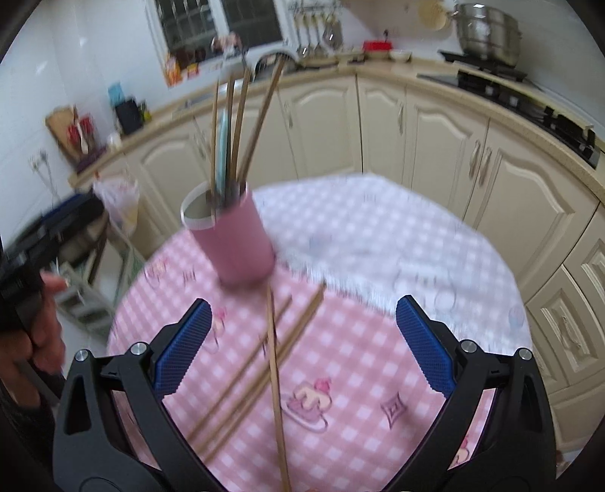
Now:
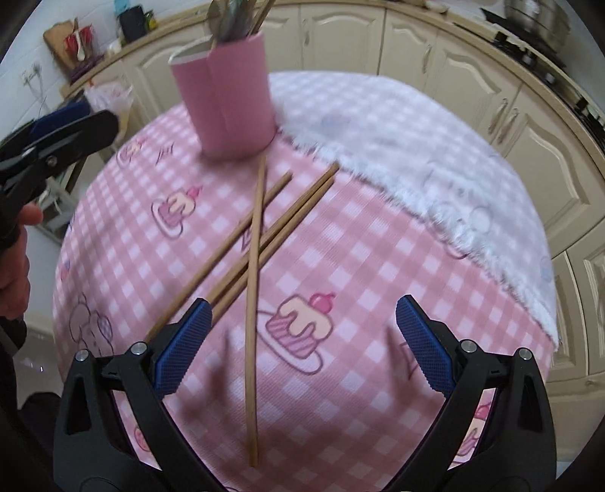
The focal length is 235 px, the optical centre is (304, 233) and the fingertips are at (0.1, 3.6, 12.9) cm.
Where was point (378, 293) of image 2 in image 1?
[361, 374]
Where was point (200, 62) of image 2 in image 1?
[210, 230]
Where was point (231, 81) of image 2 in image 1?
[234, 238]
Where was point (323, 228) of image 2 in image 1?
[319, 335]
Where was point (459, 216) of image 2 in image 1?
[424, 304]
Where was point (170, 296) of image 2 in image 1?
[215, 390]
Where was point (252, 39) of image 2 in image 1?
[243, 203]
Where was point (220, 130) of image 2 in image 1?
[231, 268]
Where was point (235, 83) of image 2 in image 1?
[237, 239]
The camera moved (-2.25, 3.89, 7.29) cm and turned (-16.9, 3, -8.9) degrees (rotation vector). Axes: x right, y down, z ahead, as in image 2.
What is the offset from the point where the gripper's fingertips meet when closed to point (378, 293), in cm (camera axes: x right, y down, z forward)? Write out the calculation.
Same point in image 1: (361, 374)
Lens distortion: noticeable, but triangulation still works here
Corrected for the turn = (361, 374) rotated by (16.9, -3, 8.9) degrees = (328, 296)
Parallax in x = 328 - 378 = -50 px
Pixels from centre = 328 - 304 = 24 px
Depth = (focal length * move right - pixels from centre * move ahead) / parallax = (235 * (-2.25) - 24 * 7.29) / (-50) = (-528.75 - 174.96) / (-50) = -703.71 / (-50) = 14.1 cm
Right of the camera ≈ 4.7 cm
Down from the camera ≈ 3.8 cm
Offset = (right, down, depth) - fingertips = (4.7, 3.8, 14.1) - (0.1, 3.6, 12.9) = (4.6, 0.2, 1.2) cm
If I closed now, would that point be between the fingertips? maybe
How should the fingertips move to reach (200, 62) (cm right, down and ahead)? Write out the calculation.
Same point in image 1: (210, 230)
Lens distortion: too large to triangulate
Depth by eye ≈ 11.7 cm
Right of the camera ≈ -7.2 cm
Down from the camera ≈ -11.8 cm
Offset = (right, down, depth) - fingertips = (-7.2, -11.8, 11.7) - (0.1, 3.6, 12.9) = (-7.3, -15.4, -1.2) cm
If I closed now, would that point be between the fingertips? no
